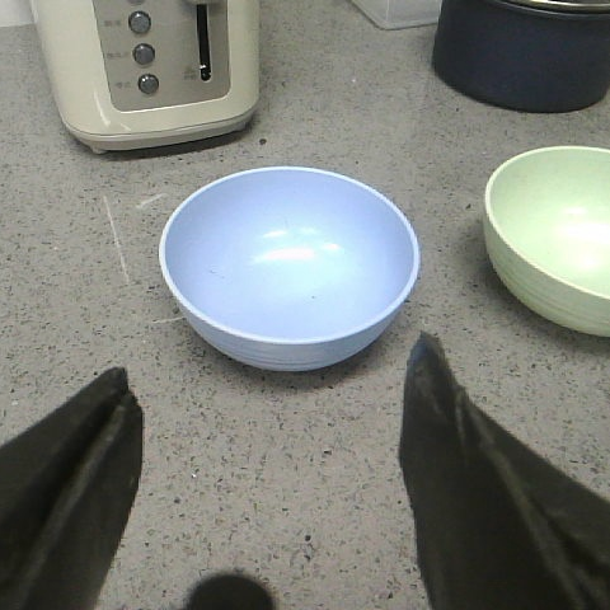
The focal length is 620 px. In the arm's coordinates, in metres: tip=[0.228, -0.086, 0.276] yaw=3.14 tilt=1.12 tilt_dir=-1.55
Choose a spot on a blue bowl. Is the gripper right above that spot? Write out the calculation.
Blue bowl: at (290, 263)
Going straight down, the gripper lands: below the picture
Gap right in the picture ~ 0.002 m
Gap up in the picture ~ 0.209 m
Picture right, in the arm's axes = (cos(yaw), sin(yaw)) = (cos(3.14), sin(3.14)) = (-1.000, 0.002)
Picture up, in the arm's axes = (-sin(yaw), cos(yaw)) = (-0.002, -1.000)
Move = gap right * picture right + gap up * picture up = 0.002 * (-1.000, 0.002) + 0.209 * (-0.002, -1.000) = (-0.002, -0.209) m
New position = tip + move = (0.228, -0.086) + (-0.002, -0.209) = (0.226, -0.295) m
Distance to move = sqrt((-0.002)**2 + (-0.209)**2) = 0.209 m
Lined up (within 0.02 m)? 0.209 >= 0.02, so no
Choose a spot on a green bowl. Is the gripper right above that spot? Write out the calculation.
Green bowl: at (586, 225)
Going straight down, the gripper lands: below the picture
Gap right in the picture ~ 0.182 m
Gap up in the picture ~ 0.234 m
Picture right, in the arm's axes = (cos(yaw), sin(yaw)) = (cos(3.14), sin(3.14)) = (-1.000, 0.002)
Picture up, in the arm's axes = (-sin(yaw), cos(yaw)) = (-0.002, -1.000)
Move = gap right * picture right + gap up * picture up = 0.182 * (-1.000, 0.002) + 0.234 * (-0.002, -1.000) = (-0.182, -0.234) m
New position = tip + move = (0.228, -0.086) + (-0.182, -0.234) = (0.046, -0.320) m
Distance to move = sqrt((-0.182)**2 + (-0.234)**2) = 0.296 m
Lined up (within 0.02 m)? 0.296 >= 0.02, so no
